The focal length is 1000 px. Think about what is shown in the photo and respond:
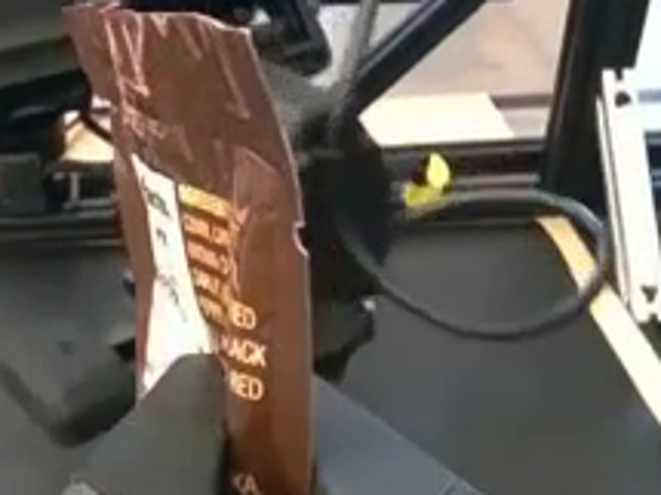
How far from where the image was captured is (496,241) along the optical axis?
2.238ft

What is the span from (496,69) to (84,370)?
7.889 feet

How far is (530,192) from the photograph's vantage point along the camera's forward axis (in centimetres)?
69.9

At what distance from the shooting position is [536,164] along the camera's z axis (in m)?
0.737

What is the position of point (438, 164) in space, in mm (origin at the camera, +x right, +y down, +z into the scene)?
(68, -56, 697)

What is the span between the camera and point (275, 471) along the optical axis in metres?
0.086

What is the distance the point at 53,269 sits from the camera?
0.627 m

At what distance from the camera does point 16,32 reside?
0.551m

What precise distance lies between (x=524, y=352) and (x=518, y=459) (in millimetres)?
85

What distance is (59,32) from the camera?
564 mm

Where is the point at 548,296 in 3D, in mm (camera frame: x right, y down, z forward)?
(128, 30, 640)

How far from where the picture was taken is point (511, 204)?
0.698m

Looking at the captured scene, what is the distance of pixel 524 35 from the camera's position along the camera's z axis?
9.555 feet

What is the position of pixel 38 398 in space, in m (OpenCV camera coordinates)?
(-0.126, 0.065, 0.416)

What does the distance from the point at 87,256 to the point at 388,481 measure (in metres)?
0.585

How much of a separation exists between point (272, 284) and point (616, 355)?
0.542 meters
